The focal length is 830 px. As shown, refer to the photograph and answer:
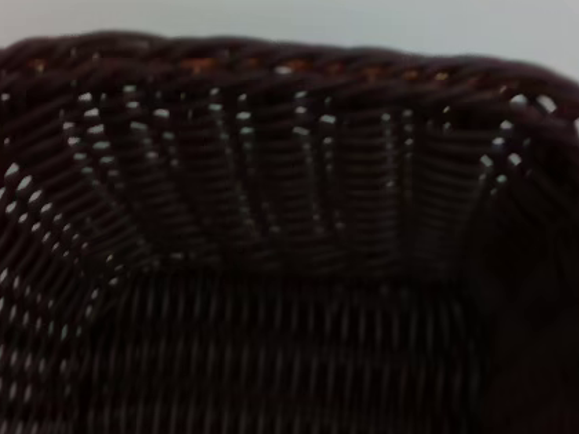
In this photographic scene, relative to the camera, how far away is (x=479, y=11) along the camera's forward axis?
347 mm

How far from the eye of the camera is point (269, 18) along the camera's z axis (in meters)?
0.36

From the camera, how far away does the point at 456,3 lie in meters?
0.35

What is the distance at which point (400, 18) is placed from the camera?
1.148 ft

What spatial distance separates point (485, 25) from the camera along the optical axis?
344 mm

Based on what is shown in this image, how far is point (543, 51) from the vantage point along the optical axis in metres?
0.34

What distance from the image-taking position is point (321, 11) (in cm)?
35.6

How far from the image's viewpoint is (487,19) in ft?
1.13

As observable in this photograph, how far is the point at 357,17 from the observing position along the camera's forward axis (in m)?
0.35
